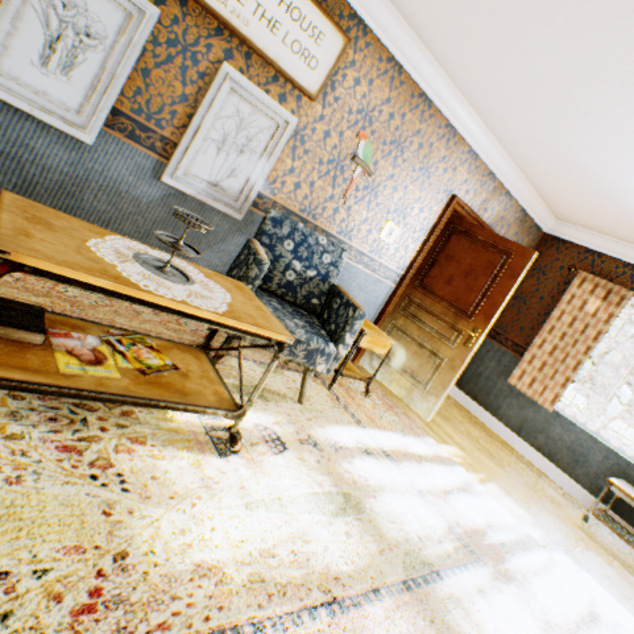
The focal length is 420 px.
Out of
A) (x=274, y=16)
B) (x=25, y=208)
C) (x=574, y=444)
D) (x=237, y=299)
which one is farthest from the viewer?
(x=574, y=444)

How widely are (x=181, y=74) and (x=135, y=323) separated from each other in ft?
5.96

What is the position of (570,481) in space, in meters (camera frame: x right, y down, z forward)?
(3.23, 2.06, 5.41)

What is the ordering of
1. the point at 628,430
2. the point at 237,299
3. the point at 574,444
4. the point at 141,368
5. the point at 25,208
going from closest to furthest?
the point at 25,208, the point at 141,368, the point at 237,299, the point at 574,444, the point at 628,430

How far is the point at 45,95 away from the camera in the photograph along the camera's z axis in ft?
8.64

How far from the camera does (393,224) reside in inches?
184

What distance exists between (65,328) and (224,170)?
188 centimetres

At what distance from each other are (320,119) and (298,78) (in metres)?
0.44

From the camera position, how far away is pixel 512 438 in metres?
6.03

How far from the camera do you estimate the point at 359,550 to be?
2.19 meters

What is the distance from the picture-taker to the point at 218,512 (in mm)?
1922

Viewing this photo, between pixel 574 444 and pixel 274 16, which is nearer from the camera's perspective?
pixel 274 16

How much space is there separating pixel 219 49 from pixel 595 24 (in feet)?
8.20

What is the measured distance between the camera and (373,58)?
359 centimetres

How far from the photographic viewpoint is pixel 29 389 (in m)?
1.66

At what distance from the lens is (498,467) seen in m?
4.79

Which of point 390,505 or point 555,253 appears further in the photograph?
point 555,253

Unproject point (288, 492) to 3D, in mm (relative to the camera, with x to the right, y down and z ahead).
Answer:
(-142, 896, 2299)

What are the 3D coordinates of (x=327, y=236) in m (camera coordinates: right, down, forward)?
(0.12, -0.85, 4.30)

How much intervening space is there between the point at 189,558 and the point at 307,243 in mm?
2587

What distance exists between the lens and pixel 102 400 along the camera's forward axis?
1.83m

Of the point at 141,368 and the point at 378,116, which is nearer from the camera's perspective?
the point at 141,368

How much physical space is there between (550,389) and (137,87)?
5.87 metres
